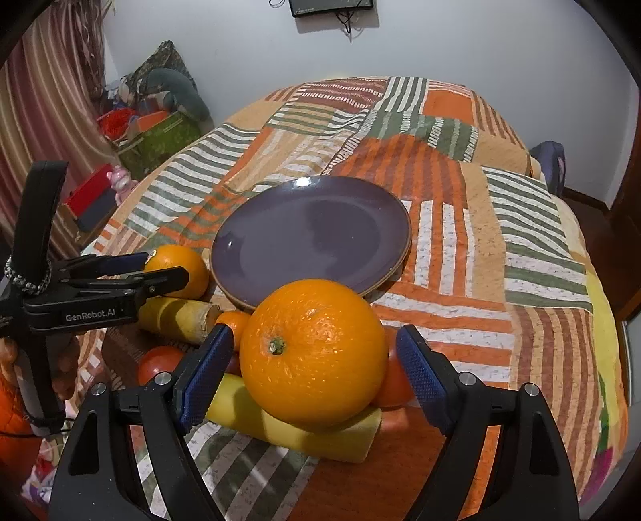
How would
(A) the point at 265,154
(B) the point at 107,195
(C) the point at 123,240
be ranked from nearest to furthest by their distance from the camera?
1. (C) the point at 123,240
2. (A) the point at 265,154
3. (B) the point at 107,195

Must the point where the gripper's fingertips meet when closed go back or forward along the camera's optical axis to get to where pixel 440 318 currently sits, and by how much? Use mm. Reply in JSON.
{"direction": "forward", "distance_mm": 35}

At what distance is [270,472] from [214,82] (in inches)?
68.53

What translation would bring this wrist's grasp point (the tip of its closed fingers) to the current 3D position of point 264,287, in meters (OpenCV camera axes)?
(-0.042, -0.019, 0.075)

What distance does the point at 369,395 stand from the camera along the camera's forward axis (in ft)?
0.29

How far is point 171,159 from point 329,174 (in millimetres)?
314

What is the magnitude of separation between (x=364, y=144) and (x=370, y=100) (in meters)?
0.22

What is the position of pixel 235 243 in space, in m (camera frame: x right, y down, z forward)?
(-0.081, -0.024, 0.248)

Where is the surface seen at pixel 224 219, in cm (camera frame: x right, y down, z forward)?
(-10.0, -5.3, 26.5)

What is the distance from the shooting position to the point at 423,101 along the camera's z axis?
421mm

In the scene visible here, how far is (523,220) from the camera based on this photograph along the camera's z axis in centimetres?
20.3

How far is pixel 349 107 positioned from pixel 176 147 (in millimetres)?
1292

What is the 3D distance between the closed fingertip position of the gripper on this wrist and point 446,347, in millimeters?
94

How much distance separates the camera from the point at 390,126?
0.39 metres

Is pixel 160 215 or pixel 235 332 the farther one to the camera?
pixel 160 215

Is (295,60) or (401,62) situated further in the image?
(295,60)

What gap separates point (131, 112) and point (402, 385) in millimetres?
1866

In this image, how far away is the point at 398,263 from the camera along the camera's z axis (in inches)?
7.17

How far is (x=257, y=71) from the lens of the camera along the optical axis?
1.06 metres

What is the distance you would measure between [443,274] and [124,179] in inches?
42.14

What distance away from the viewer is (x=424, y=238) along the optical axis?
21.0 cm

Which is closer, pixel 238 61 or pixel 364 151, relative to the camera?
pixel 364 151

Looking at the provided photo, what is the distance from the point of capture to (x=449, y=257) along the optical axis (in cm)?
19.5

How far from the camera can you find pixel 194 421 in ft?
0.19

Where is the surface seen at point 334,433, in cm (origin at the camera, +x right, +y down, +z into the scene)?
(1.0, 8.3, 10.3)

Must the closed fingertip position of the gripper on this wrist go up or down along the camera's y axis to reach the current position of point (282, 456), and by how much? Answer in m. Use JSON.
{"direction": "down", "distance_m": 0.072}

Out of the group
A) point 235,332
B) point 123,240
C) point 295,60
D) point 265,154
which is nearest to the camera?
point 235,332
